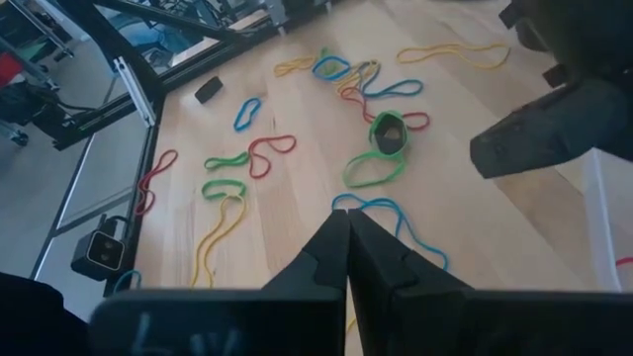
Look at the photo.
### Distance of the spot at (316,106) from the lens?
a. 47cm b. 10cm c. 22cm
a.

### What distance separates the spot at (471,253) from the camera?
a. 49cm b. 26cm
b.

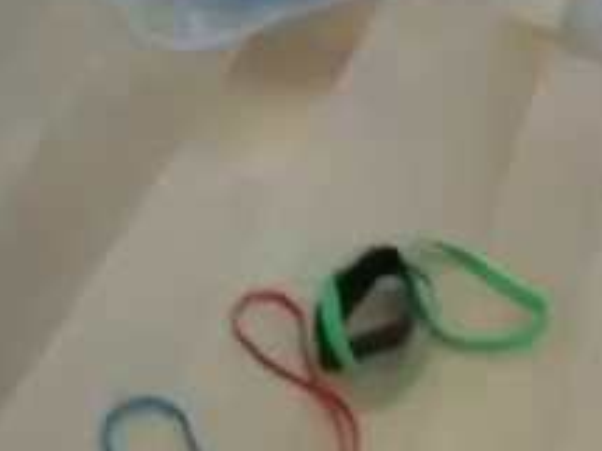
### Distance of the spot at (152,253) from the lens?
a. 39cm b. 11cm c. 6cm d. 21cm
a.

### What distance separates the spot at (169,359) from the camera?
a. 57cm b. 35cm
b.

